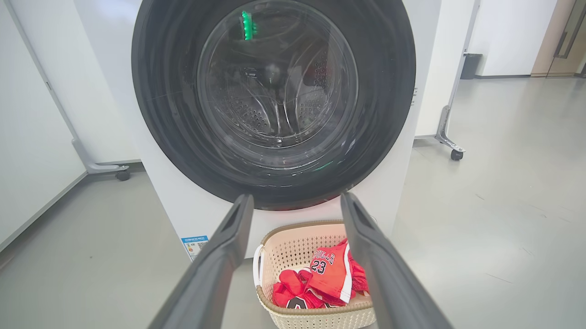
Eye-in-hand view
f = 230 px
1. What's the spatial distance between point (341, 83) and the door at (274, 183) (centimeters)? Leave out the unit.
23.8
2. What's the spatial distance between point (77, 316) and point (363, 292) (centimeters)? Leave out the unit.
67.9
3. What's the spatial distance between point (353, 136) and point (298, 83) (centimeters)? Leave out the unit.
15.1
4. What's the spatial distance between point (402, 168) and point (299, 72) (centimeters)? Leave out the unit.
32.1
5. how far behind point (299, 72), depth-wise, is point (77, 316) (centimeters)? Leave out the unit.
7.5
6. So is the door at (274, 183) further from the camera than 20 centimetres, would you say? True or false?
True.
